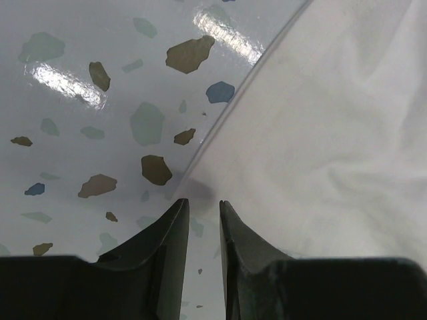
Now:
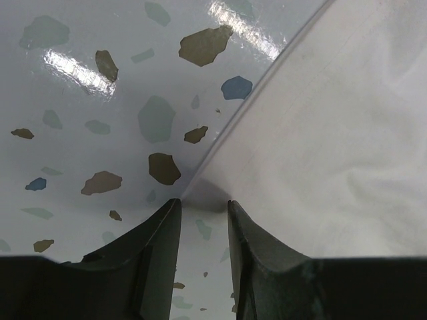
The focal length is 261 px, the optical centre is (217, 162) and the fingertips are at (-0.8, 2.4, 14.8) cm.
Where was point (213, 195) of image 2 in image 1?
[203, 194]
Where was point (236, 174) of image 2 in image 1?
[224, 172]
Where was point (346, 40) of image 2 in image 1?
[317, 46]
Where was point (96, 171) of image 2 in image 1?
[92, 174]
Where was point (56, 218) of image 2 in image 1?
[54, 221]
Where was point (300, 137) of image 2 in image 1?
[281, 135]
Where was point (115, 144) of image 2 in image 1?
[109, 148]
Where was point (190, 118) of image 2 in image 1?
[179, 121]
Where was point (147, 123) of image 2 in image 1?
[139, 127]
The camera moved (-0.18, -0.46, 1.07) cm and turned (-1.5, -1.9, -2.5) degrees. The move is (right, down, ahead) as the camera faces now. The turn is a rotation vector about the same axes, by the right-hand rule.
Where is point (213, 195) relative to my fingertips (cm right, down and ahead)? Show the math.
Same point in image 1: (203, 194)
Lens distortion: small
Corrected for the turn = (203, 194) rotated by (1.5, 1.9, 2.5) degrees = (210, 187)
Disparity in y = 187 - 195 = -8 px, too small to triangulate
Depth ≈ 15.5 cm
Right of the camera = (x - centre x) · depth / focal length = (213 - 217) · 15.5 / 261 = -0.2 cm
Down from the camera = (y - centre y) · depth / focal length = (195 - 162) · 15.5 / 261 = 2.0 cm
Offset = (right, down, depth) - fingertips = (-0.2, 2.0, 15.5) - (-0.8, 2.4, 14.8) = (0.6, -0.4, 0.7) cm
Between the fingers? maybe
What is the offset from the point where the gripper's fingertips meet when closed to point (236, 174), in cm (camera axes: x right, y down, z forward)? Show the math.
Same point in image 1: (224, 172)
Lens distortion: small
Corrected for the turn = (224, 172) rotated by (1.5, 1.9, 2.5) degrees = (232, 166)
Disparity in y = 166 - 174 = -8 px, too small to triangulate
Depth ≈ 15.2 cm
Right of the camera = (x - centre x) · depth / focal length = (236 - 217) · 15.2 / 261 = 1.1 cm
Down from the camera = (y - centre y) · depth / focal length = (174 - 162) · 15.2 / 261 = 0.7 cm
Offset = (right, down, depth) - fingertips = (1.1, 0.7, 15.2) - (-0.8, 2.4, 14.8) = (1.9, -1.7, 0.4) cm
Between the fingers? no
